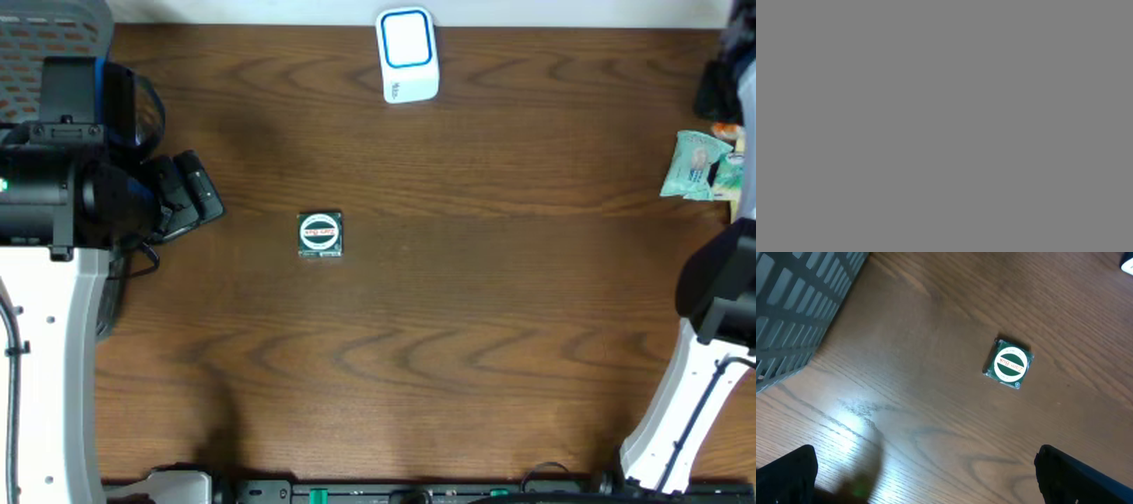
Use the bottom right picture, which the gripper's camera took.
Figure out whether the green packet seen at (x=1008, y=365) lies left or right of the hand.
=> Right, judging by the image.
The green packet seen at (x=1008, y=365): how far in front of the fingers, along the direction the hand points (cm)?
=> 26.4 cm in the pointing direction.
